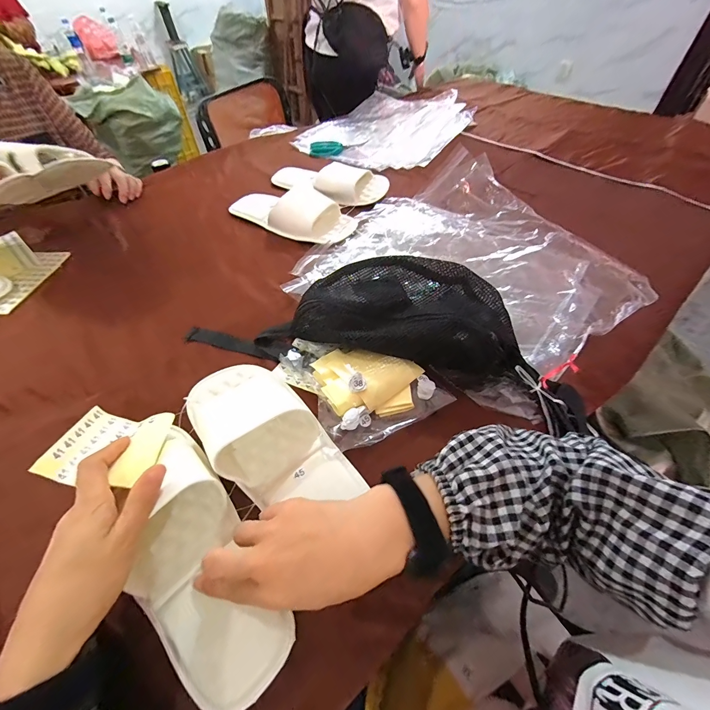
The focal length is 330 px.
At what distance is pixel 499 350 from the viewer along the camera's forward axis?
1.222 ft

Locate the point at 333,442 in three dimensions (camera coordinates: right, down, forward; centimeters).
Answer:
(-2.2, 9.3, 34.7)

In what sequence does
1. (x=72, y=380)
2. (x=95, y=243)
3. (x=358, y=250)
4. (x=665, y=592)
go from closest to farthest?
(x=665, y=592) < (x=72, y=380) < (x=358, y=250) < (x=95, y=243)

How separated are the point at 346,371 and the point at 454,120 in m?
0.902

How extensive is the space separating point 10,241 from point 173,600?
2.416 feet

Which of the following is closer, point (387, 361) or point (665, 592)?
point (665, 592)

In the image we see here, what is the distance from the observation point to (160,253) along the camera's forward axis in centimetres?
58.4

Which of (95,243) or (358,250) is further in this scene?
(95,243)

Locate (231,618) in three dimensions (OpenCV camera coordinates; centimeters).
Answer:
(-9.5, 20.2, 25.1)

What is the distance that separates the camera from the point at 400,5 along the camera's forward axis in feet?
3.396

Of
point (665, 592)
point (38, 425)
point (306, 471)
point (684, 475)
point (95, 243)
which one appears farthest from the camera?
point (684, 475)

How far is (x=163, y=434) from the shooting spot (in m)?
0.330

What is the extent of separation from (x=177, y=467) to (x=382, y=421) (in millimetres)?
201

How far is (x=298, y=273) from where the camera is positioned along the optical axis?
20.96 inches

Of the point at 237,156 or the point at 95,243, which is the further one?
the point at 237,156

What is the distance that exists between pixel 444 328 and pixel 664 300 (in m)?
0.304

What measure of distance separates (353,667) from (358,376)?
0.243 m

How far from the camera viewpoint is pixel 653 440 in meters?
0.767

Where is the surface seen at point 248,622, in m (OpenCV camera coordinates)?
(-0.081, 0.203, 0.249)

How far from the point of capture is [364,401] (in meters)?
0.361

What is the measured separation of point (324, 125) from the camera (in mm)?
930

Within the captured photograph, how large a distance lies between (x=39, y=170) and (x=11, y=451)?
0.407m

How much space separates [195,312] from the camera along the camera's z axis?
489 mm
